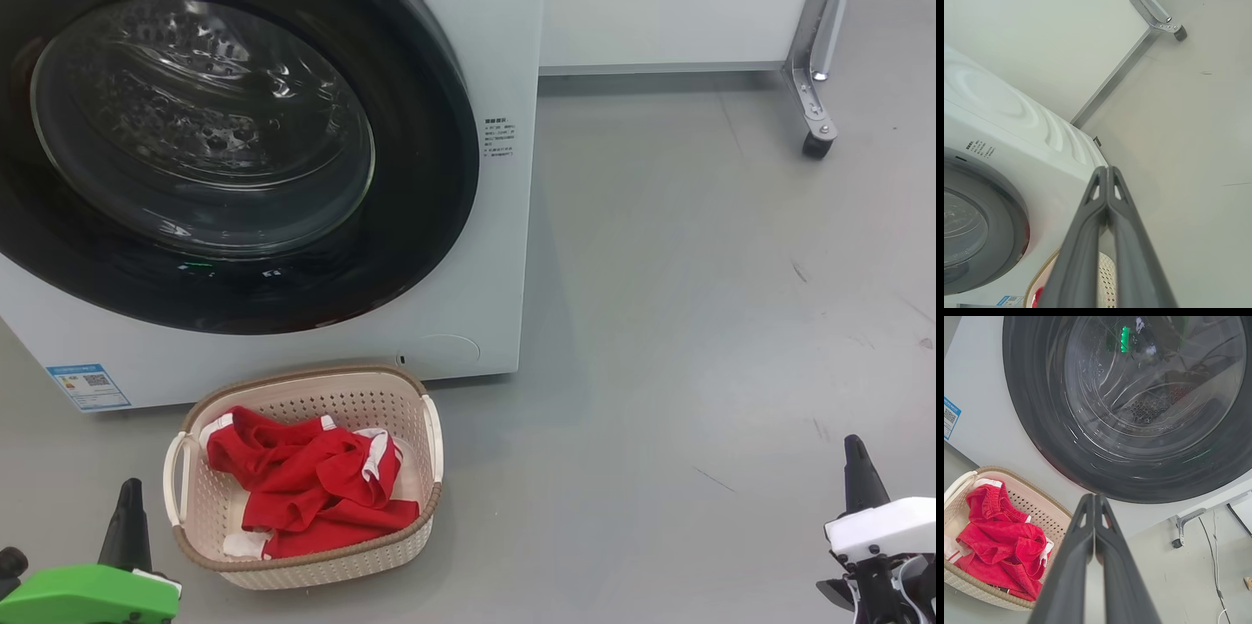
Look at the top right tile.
Question: ok so the spot at pixel 1207,249 and the spot at pixel 1240,269, which one is further away from the camera in this shot
Answer: That would be the spot at pixel 1207,249.

Question: If you measured straight from the spot at pixel 1217,252 to the spot at pixel 1217,286 with a ruler, what would you get (cm)?
Answer: Approximately 6.4 cm.

Question: What's the distance from my viewpoint to the spot at pixel 1217,252 (cm)?
Answer: I'd say 43.3 cm.

Question: Length of the straight line joining the spot at pixel 1207,249 and the spot at pixel 1236,226 (cm)?
Answer: Somewhere around 7.9 cm.

Question: Camera distance of the spot at pixel 1236,226 (cm)?
Answer: Close to 43.2 cm.

Question: Any idea how far the spot at pixel 1229,258 is from the spot at pixel 1224,269 (cm)?
Answer: ~2.3 cm

